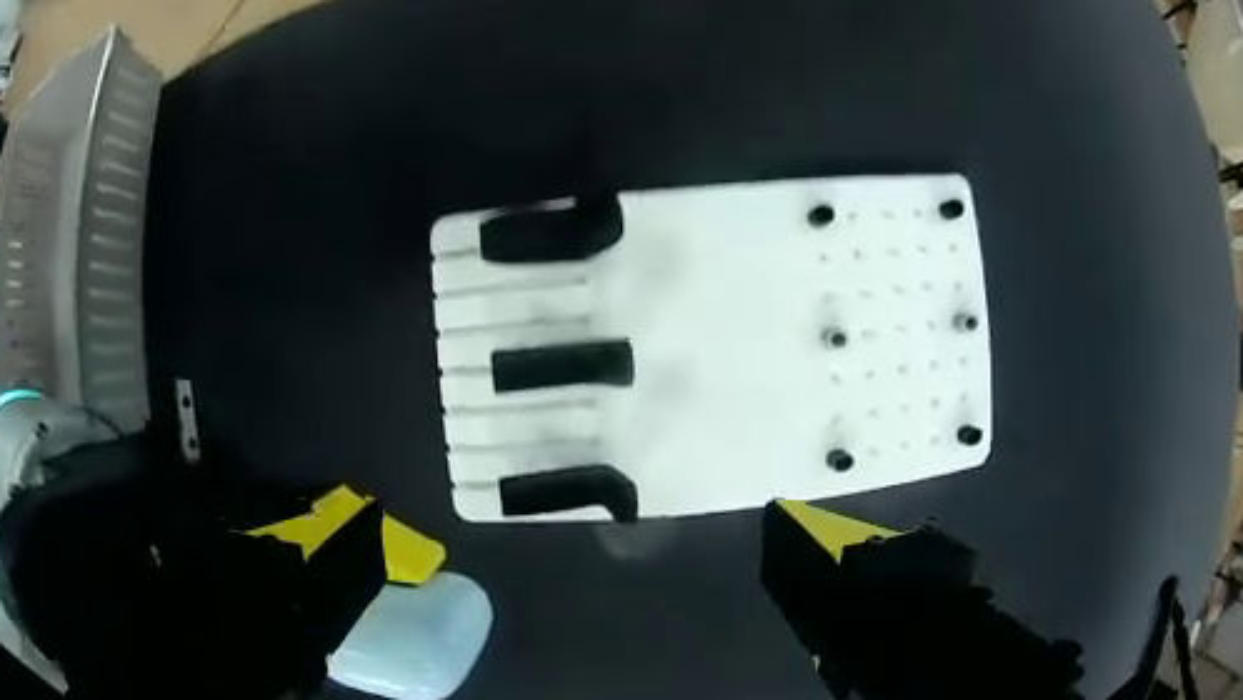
### If the case at pixel [413, 636] stays put, does the board at pixel [751, 328] need a nudge closer to the camera or farther from the camera to meet it?
closer

### which direction does the board at pixel [751, 328] need to be dragged to reach the case at pixel [413, 636], right or left?
left

### Which direction in the image, down or up, should the board at pixel [751, 328] be moved toward the case at pixel [413, 636]?
down

### Would you say the board at pixel [751, 328] is narrower than 6.8 centimetres?
nope

